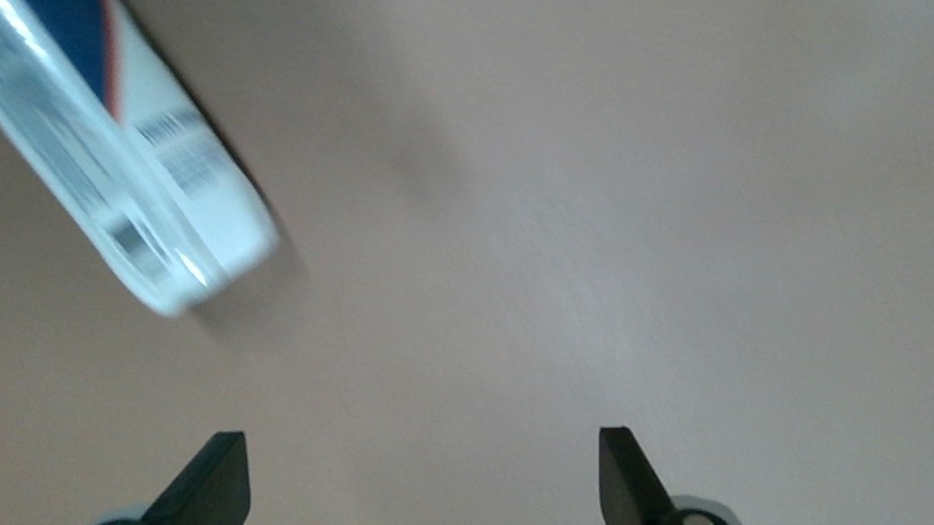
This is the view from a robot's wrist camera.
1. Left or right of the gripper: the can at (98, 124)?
Left
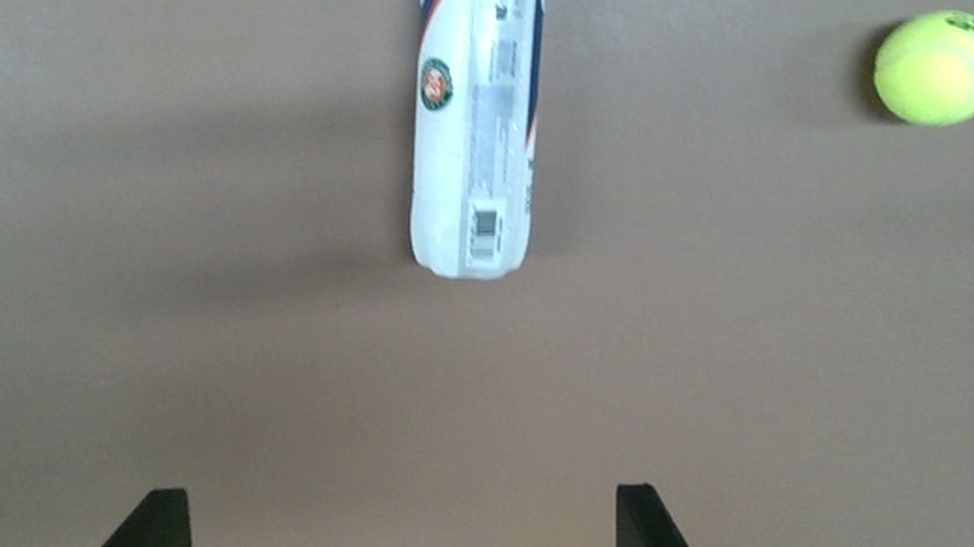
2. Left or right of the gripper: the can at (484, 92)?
Right
